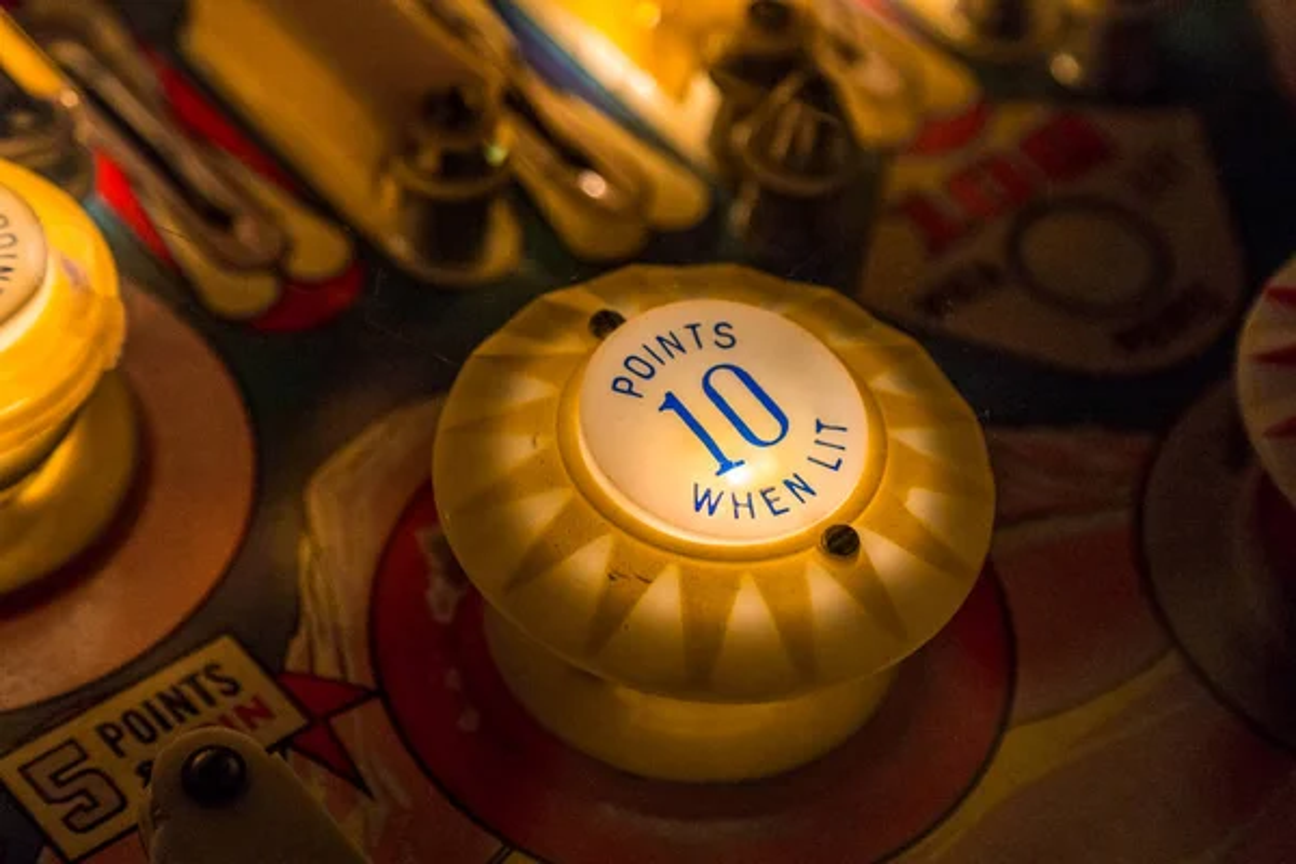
The width across the round score insert at <722, 422> works out to 1.6 inches.
The width across the illuminated pop bumper at <707, 513> works out to 3.0 inches.
The distance from the camera to the round score insert at <722, 422> comes out to 13.0 inches.
